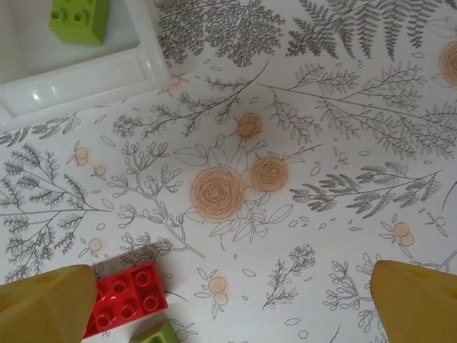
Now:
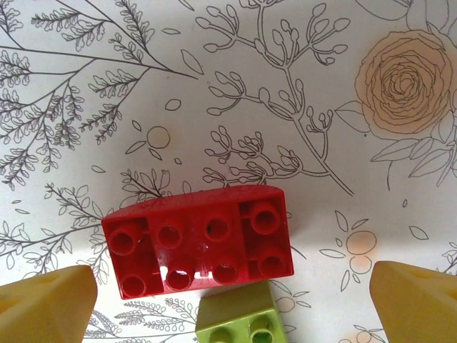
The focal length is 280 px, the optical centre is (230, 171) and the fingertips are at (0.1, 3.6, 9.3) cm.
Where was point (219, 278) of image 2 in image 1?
[124, 316]
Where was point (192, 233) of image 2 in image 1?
[107, 293]
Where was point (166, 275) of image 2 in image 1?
[97, 320]
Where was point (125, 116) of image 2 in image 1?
[77, 237]
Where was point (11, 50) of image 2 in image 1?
[19, 214]
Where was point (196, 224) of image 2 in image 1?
[109, 288]
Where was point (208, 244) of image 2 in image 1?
[116, 298]
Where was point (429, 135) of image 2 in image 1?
[237, 216]
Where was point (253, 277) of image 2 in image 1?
[145, 314]
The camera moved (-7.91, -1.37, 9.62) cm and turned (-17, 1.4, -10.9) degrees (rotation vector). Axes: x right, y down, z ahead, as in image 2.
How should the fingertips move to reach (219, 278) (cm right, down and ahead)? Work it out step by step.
Match in image 1: (124, 316)
Lens distortion: small
Without the rotation = (124, 316) rotated by (17, -1.4, 10.9) degrees = (110, 203)
Disparity in x = 110 - 219 = -109 px
Pixels from centre = 110 - 230 = -120 px
Depth = (focal length * move right - pixels from centre * move ahead) / disparity = (280 * (-7.91) - (-120) * 9.62) / (-109) = (-2214.8 - (-1154.4)) / (-109) = -1060.4 / (-109) = 9.7 cm
Right of the camera = (x - centre x) * depth / focal length = (219 - 230) * 9.7 / 280 = -0.4 cm
Down from the camera = (y - centre y) * depth / focal length = (278 - 171) * 9.7 / 280 = 3.7 cm
From the fingertips = (right, down, depth) - fingertips = (-0.4, 3.7, 9.7) - (0.1, 3.6, 9.3) = (-0.5, 0.1, 0.4) cm
Between the fingers? yes
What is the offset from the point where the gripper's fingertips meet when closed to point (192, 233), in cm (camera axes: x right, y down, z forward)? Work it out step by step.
Match in image 1: (107, 293)
Lens distortion: small
Without the rotation = (107, 293) rotated by (17, -1.4, 10.9) degrees = (95, 180)
Disparity in x = 95 - 192 = -97 px
Pixels from centre = 95 - 230 = -135 px
Depth = (focal length * move right - pixels from centre * move ahead) / disparity = (280 * (-7.91) - (-135) * 9.62) / (-97) = (-2214.8 - (-1298.7)) / (-97) = -916.1 / (-97) = 9.4 cm
Right of the camera = (x - centre x) * depth / focal length = (192 - 230) * 9.4 / 280 = -1.3 cm
Down from the camera = (y - centre y) * depth / focal length = (233 - 171) * 9.4 / 280 = 2.1 cm
From the fingertips = (right, down, depth) - fingertips = (-1.3, 2.1, 9.4) - (0.1, 3.6, 9.3) = (-1.4, -1.5, 0.1) cm
Between the fingers? maybe
